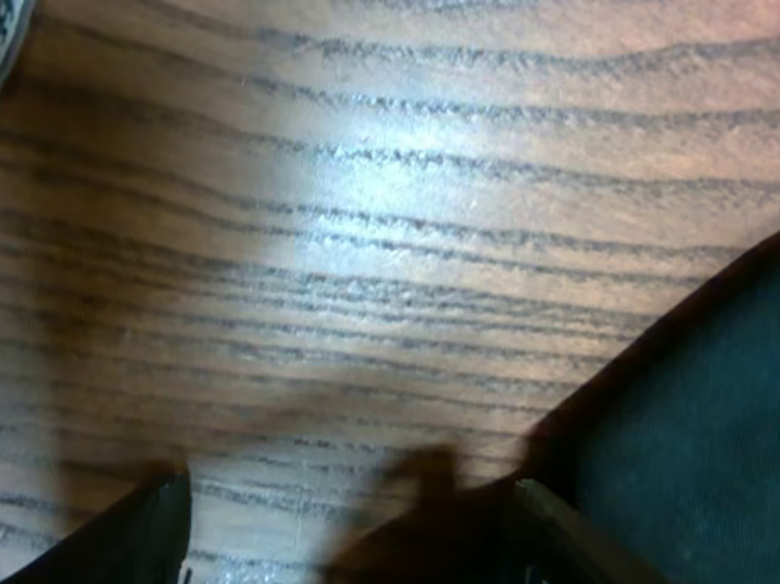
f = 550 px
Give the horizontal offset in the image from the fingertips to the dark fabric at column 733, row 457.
That's 72mm right.
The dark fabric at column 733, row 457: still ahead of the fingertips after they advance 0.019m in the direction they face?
No
